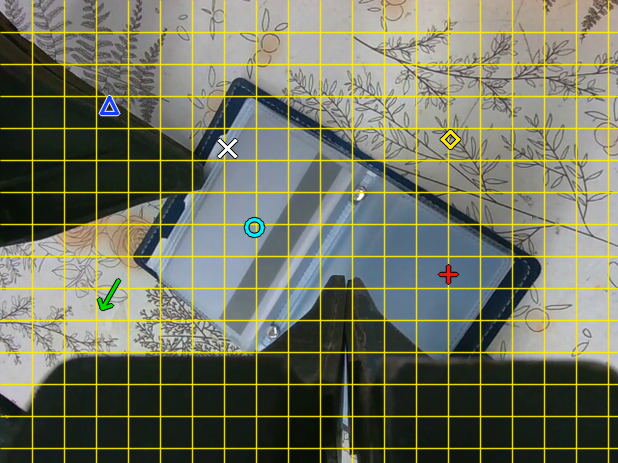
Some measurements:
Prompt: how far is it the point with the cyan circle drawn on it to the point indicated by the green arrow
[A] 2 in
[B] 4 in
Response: [B]

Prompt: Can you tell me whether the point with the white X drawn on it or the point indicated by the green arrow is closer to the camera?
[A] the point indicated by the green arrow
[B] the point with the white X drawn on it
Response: [B]

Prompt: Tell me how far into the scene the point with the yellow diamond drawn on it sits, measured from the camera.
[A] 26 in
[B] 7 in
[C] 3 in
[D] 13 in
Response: [B]

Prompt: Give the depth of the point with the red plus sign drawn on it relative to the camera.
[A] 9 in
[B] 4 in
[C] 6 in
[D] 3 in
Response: [C]

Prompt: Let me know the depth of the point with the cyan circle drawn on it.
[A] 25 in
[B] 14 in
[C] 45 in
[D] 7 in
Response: [D]

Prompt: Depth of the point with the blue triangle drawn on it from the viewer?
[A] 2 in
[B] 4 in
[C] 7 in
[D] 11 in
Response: [C]

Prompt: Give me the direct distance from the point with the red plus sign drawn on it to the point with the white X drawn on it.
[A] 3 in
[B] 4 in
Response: [B]

